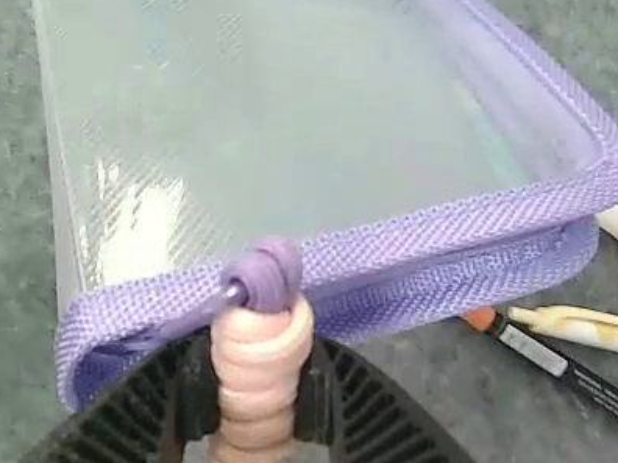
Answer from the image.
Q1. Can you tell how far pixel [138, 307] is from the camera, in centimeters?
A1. 13.2 centimeters

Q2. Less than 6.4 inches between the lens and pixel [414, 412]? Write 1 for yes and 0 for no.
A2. 1

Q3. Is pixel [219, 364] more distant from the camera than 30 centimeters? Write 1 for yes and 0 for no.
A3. 0

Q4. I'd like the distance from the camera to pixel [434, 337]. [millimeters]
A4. 282 millimeters

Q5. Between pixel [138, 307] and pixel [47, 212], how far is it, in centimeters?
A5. 15.7 centimeters

